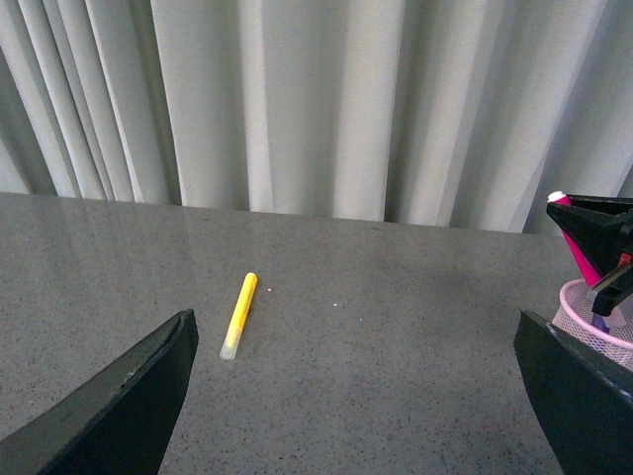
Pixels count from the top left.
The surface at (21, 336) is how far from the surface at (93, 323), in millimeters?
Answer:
70 mm
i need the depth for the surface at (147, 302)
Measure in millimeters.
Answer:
475 mm
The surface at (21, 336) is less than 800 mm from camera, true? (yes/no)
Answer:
Yes
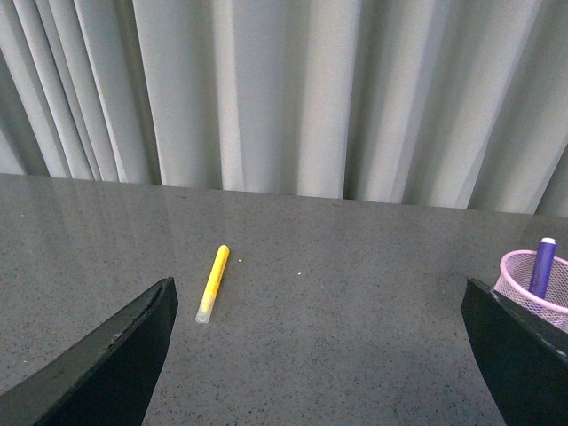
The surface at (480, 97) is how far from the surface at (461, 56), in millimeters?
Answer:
70 mm
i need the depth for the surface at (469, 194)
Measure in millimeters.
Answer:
649 mm
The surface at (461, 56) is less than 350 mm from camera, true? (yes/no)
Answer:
No
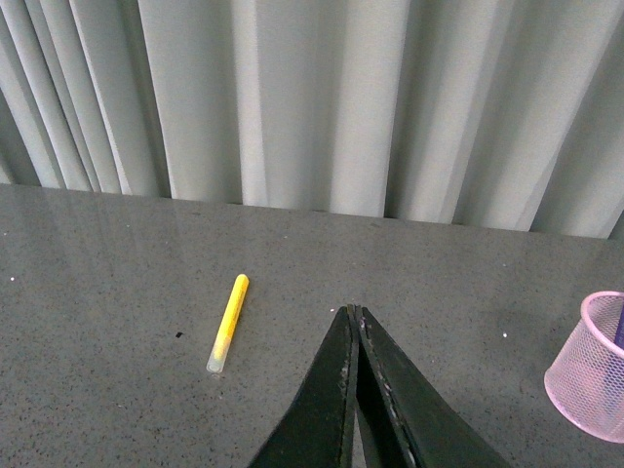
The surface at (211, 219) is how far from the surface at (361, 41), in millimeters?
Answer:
328 mm
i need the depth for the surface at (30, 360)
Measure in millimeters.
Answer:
365 mm
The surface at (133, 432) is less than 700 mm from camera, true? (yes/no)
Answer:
Yes
